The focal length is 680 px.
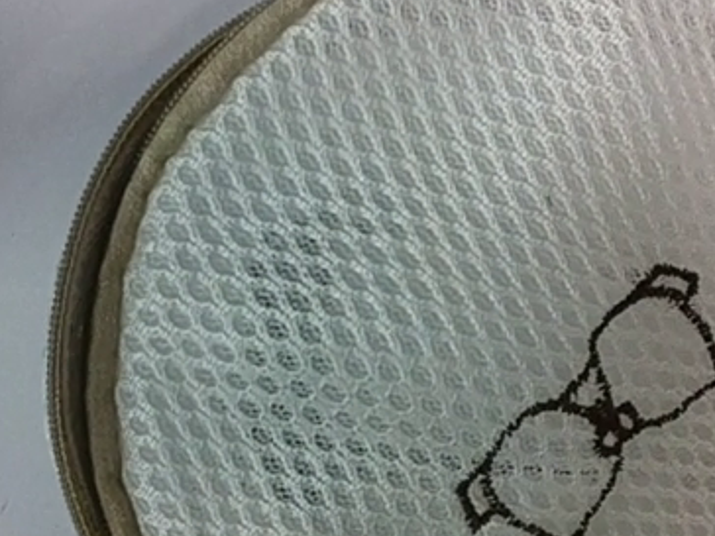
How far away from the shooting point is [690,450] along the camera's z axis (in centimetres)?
10.3

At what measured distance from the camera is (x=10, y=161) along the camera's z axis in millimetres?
337

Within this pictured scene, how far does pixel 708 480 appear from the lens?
0.10m

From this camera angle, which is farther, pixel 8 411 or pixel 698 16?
pixel 8 411

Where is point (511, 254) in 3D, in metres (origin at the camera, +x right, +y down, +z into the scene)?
(0.024, -0.002, 0.103)

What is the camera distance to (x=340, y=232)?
100 millimetres

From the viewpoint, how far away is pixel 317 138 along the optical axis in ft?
0.33

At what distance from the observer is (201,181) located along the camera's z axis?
0.318 ft

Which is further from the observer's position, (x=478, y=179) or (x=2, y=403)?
(x=2, y=403)

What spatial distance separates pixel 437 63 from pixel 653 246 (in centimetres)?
4.6

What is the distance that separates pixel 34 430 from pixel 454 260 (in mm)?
236

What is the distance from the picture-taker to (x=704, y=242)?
10.5 centimetres

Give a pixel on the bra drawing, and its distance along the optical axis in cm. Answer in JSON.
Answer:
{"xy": [604, 434], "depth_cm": 10.3}

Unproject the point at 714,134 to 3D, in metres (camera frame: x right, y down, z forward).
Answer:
(0.061, -0.024, 0.104)

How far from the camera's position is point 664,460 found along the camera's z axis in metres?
0.10

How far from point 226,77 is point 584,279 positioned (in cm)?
6.3

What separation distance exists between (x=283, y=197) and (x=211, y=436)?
37mm

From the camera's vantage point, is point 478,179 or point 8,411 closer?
point 478,179
